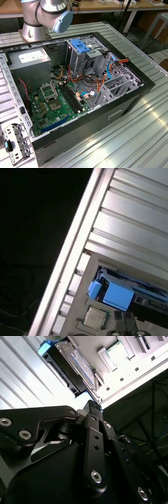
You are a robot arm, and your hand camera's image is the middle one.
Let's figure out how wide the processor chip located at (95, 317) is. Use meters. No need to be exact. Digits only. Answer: 0.03
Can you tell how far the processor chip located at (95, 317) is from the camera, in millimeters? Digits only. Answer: 337
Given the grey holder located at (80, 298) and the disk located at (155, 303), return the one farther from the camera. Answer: grey holder
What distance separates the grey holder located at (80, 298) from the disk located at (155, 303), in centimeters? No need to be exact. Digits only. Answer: 18
